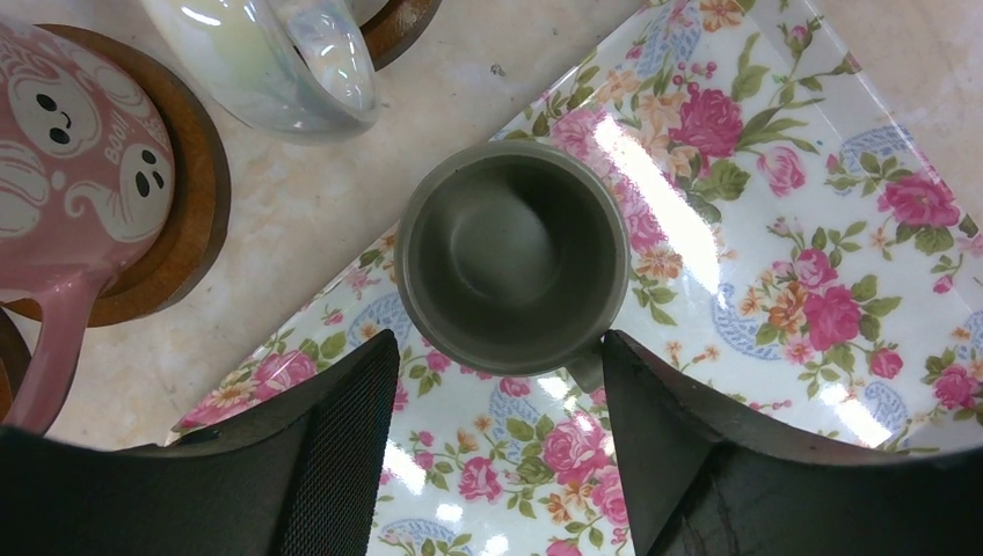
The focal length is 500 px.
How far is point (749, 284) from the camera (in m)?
0.20
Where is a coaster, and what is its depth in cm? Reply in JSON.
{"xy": [161, 277], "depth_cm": 18.5}
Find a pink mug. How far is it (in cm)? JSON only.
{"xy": [87, 159], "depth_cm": 13.7}
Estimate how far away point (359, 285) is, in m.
0.19
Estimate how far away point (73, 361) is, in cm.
14.1
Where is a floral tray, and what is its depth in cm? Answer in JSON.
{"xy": [803, 300], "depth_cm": 19.8}
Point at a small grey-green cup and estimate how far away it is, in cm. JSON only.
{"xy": [510, 238], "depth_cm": 15.2}
